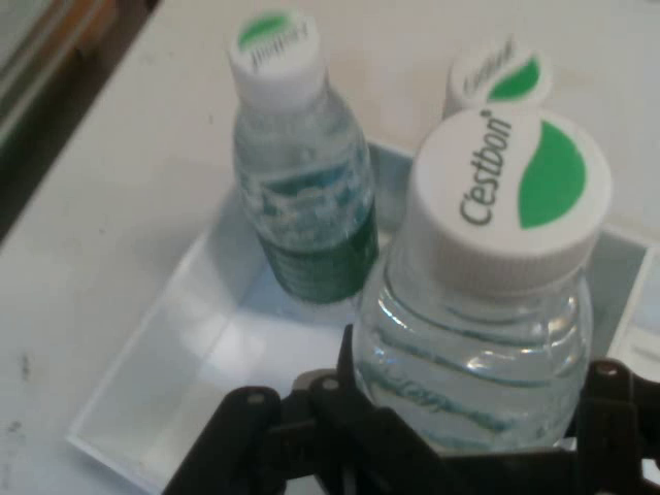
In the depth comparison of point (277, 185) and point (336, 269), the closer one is point (277, 185).
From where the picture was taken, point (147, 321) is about 11.8 inches away.
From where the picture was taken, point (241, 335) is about 14.8 inches away.
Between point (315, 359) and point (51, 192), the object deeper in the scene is point (51, 192).
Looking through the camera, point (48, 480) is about 13.8 inches away.
